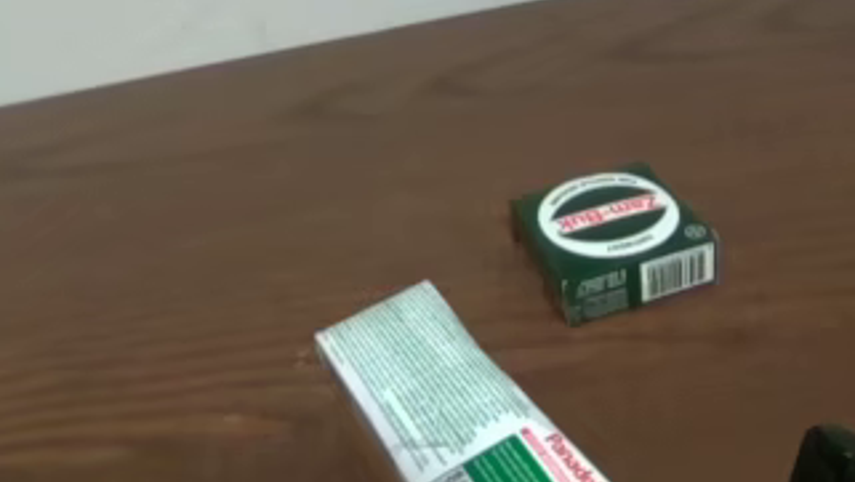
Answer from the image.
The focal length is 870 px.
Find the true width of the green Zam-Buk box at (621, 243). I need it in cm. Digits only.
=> 6.5
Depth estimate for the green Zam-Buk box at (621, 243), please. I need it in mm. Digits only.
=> 335
